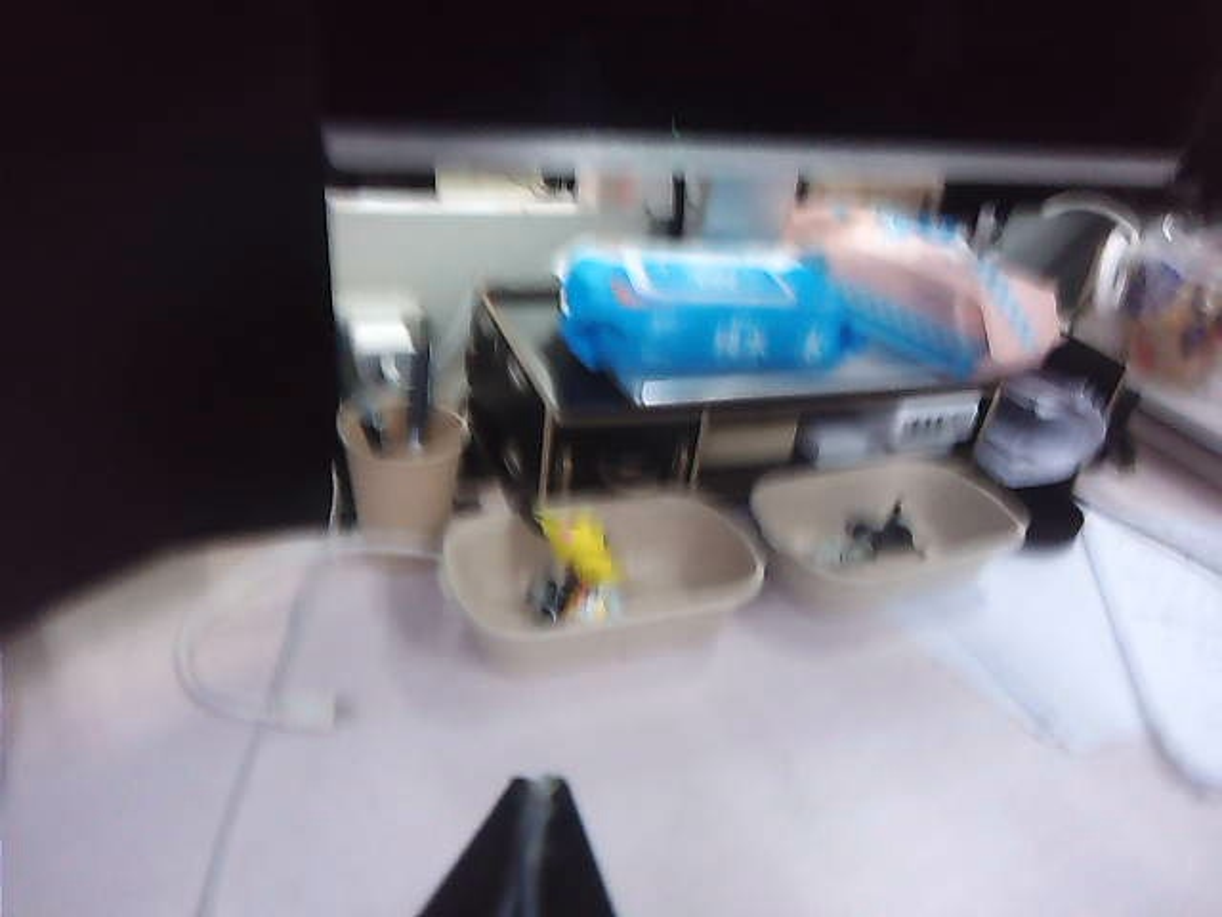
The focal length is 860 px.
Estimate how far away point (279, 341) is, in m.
0.472
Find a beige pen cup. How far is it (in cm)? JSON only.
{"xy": [401, 482], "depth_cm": 50.5}
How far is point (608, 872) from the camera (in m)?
0.388
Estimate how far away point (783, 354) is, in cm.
59.6
